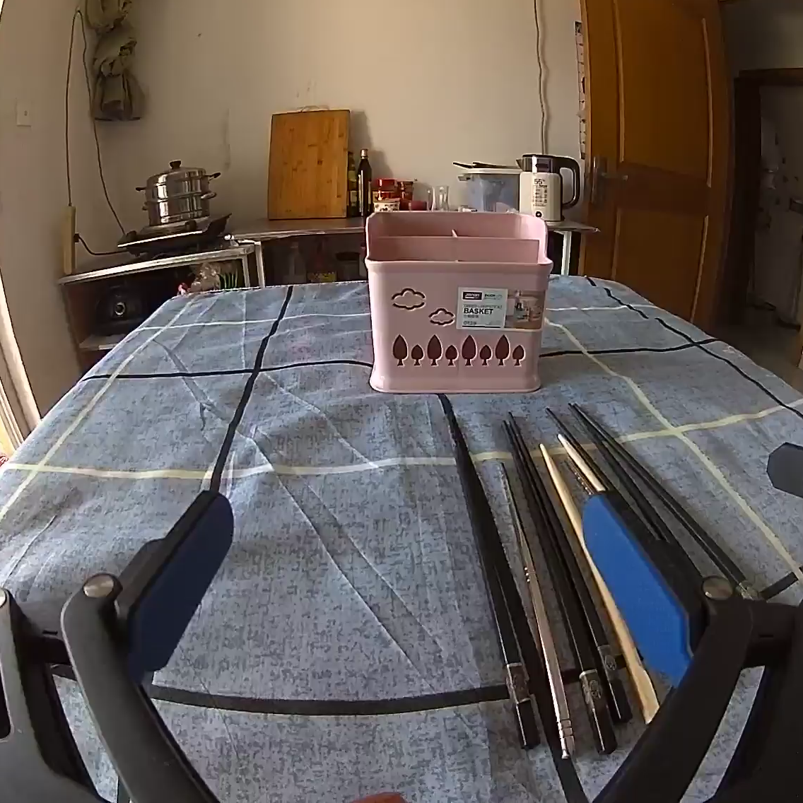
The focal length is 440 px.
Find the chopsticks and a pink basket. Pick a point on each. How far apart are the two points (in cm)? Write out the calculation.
Chopsticks: pixel (527, 563), depth ≈ 19.5 cm
Pink basket: pixel (455, 336), depth ≈ 34.4 cm
Difference across the image ≈ 12.4 cm
Depth difference = 34.4 - 19.5 = 14.9 cm
Distance = sqrt(difference across the image^2 + depth difference^2) = sqrt(12.4^2 + 14.9^2) = 19.4 cm
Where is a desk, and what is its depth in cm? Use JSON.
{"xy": [128, 394], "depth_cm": 35.1}
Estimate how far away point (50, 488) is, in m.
0.225
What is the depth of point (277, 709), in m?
0.123
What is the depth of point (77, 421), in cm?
30.3
